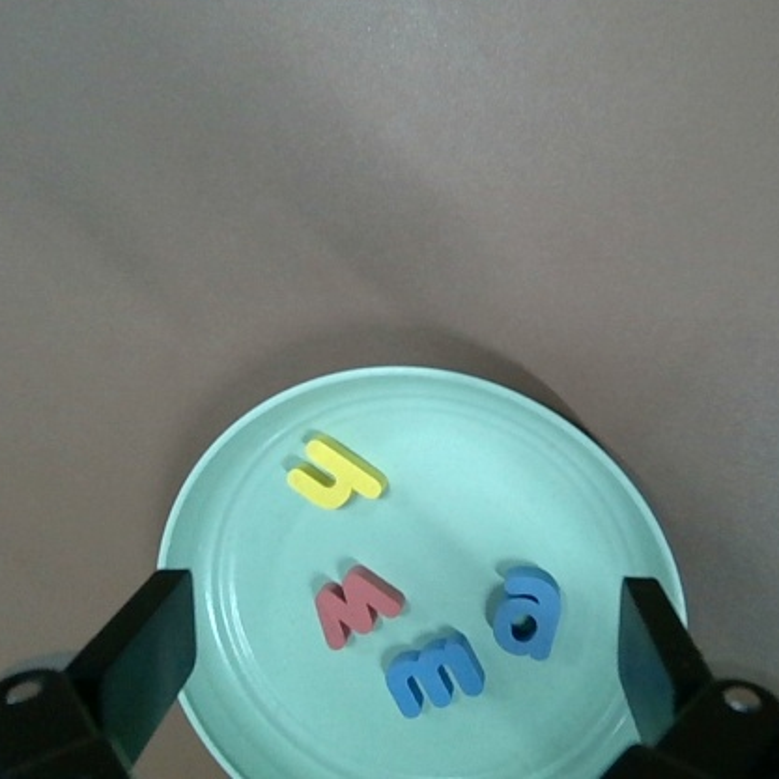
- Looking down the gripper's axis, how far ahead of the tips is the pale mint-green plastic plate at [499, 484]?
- 0.114 m along the approach axis.
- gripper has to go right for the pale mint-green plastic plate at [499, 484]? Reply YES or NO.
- YES.
